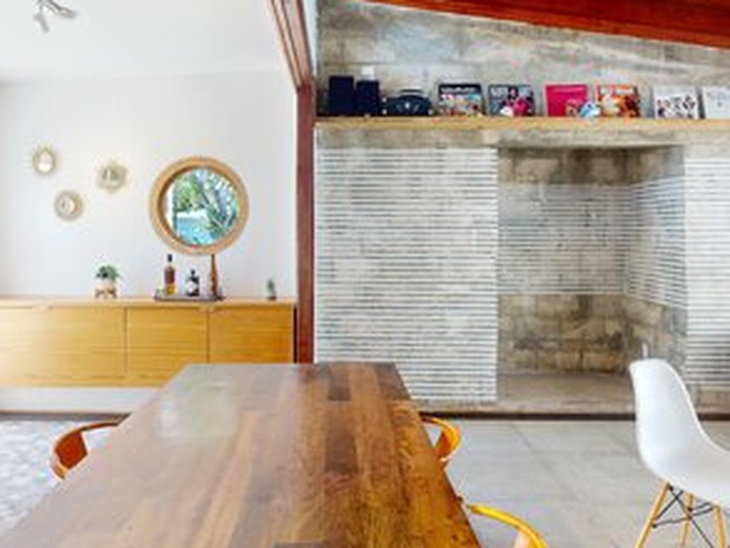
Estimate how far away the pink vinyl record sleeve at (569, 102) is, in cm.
518.0
